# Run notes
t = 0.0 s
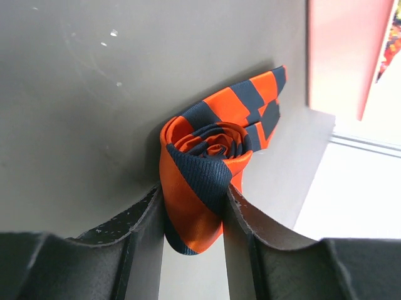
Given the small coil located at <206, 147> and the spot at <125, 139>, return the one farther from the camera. The small coil located at <206, 147>
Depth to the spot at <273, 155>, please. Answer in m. About 0.328 m
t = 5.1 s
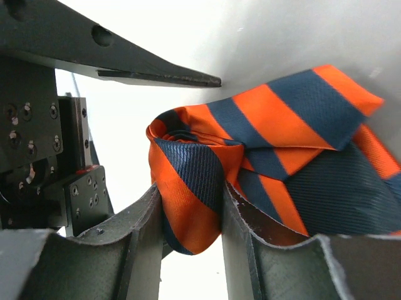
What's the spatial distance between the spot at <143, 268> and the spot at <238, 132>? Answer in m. About 0.083 m
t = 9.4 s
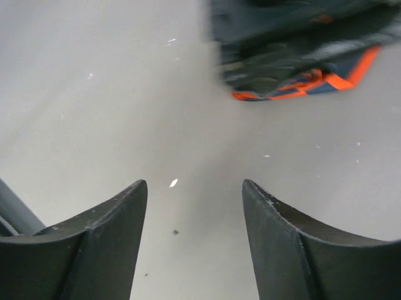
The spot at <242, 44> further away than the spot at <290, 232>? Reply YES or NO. YES
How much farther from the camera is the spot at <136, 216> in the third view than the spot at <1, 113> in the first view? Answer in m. 0.042 m
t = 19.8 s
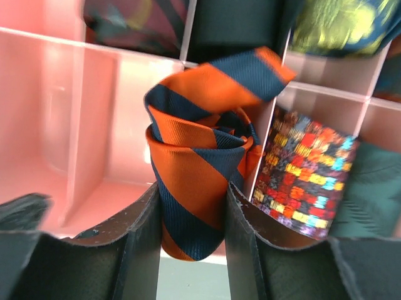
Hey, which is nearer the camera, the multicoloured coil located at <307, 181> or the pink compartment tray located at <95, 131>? The multicoloured coil
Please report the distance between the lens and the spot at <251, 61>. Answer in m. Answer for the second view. About 0.142 m
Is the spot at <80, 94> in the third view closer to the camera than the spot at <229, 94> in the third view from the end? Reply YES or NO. NO
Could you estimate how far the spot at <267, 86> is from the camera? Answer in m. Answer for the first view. About 0.218 m
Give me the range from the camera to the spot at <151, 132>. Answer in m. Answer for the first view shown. About 0.139 m
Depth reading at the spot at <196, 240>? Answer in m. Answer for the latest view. About 0.124 m
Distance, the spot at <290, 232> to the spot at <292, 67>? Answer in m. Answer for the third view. About 0.114 m
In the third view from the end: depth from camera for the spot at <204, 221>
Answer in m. About 0.120 m
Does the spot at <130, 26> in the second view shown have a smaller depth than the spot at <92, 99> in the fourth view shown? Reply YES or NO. NO
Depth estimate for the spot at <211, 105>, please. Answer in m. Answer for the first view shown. About 0.169 m
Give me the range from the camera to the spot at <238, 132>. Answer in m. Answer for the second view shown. About 0.134 m
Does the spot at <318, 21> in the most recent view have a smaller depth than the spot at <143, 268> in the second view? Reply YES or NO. NO
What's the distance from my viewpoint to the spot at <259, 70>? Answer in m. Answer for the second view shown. About 0.138 m
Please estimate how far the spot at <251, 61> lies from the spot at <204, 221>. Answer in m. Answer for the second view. About 0.093 m
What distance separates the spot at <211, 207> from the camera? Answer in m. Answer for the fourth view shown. About 0.121 m
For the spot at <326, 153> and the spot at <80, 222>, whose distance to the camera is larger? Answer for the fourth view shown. The spot at <80, 222>
